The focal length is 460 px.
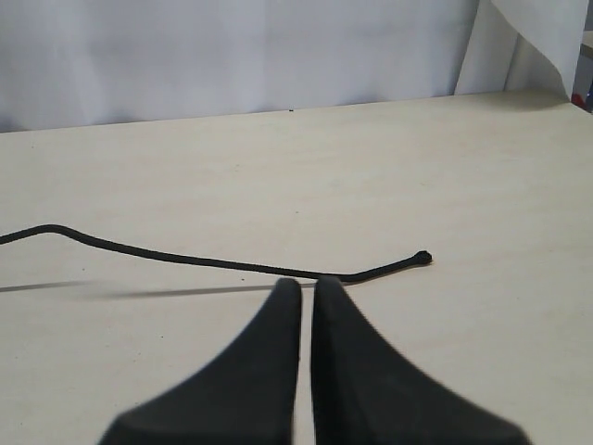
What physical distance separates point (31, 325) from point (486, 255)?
39.3 centimetres

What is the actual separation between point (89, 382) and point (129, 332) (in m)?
0.046

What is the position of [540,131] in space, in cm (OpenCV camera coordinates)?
(34.8, -10.4, 65.4)

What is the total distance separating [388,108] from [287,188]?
0.939 feet

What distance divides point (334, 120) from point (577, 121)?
357 mm

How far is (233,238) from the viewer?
17.72 inches

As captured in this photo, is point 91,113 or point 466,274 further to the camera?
point 91,113

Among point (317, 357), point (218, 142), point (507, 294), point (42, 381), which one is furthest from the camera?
point (218, 142)

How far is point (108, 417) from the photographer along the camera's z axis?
296 mm

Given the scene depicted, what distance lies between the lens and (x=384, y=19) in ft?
2.217

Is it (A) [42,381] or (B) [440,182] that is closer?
(A) [42,381]

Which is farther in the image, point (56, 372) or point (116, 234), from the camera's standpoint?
point (116, 234)

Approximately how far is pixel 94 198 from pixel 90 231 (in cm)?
6.3

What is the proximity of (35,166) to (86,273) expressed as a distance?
9.44 inches

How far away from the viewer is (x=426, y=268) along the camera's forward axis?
413 millimetres

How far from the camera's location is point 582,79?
0.781 meters

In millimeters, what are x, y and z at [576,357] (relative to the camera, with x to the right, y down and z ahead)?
(203, 110, 333)

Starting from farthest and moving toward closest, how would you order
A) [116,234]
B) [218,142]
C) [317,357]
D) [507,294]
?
[218,142], [116,234], [507,294], [317,357]

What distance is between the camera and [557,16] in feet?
2.075

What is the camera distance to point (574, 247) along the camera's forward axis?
0.437 meters

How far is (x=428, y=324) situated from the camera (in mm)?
359

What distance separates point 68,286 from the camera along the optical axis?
0.396 m

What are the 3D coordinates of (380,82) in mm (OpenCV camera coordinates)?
(136, -195, 732)
